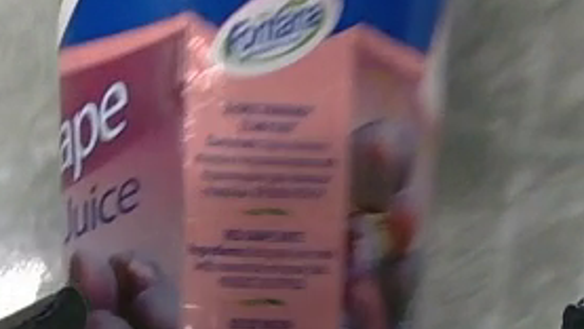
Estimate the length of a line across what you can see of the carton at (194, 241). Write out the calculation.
Actual span ≈ 7.0 cm
Opposite edges: (66, 237), (418, 249)
Apparent span = sqrt((418 - 66)^2 + (249 - 237)^2) = 352 px
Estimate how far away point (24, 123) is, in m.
0.21
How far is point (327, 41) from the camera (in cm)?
14.8
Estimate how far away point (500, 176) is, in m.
0.24
